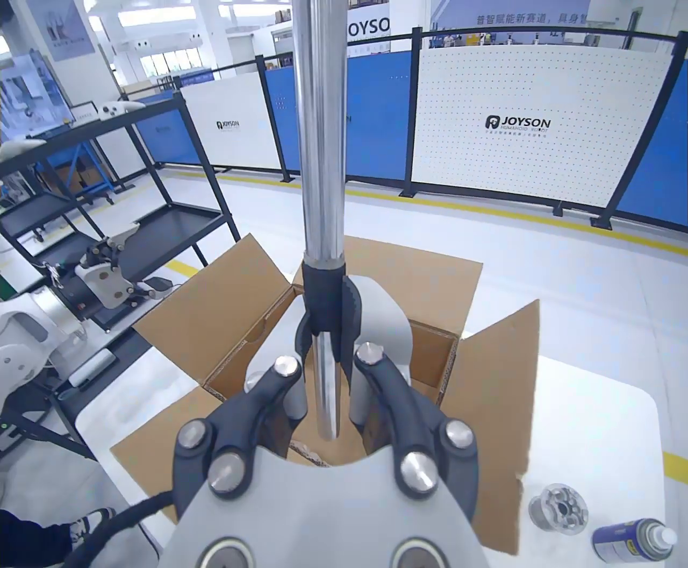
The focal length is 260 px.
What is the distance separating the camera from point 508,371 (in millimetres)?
249

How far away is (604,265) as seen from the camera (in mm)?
1506

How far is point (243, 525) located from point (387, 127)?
2.62 metres

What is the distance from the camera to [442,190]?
230.5cm

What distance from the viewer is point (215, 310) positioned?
15.48 inches

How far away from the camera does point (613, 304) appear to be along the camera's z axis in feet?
4.28

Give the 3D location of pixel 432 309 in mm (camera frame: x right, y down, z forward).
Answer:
(146, 35, 396)

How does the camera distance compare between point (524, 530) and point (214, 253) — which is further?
point (214, 253)

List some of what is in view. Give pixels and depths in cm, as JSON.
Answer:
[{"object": "shiny metal rod", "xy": [322, 134], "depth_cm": 8.0}]

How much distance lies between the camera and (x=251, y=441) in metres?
0.07

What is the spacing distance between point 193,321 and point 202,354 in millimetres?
48

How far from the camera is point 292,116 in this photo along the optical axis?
2502mm

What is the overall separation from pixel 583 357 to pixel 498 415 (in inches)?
53.44

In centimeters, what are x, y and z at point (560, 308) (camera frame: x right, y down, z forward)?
(119.9, 10.9, 133.3)

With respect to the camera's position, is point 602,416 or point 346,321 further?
point 602,416

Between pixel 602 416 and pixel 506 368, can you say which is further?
pixel 602 416

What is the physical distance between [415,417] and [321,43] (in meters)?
0.10

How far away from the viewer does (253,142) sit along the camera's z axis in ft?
9.58
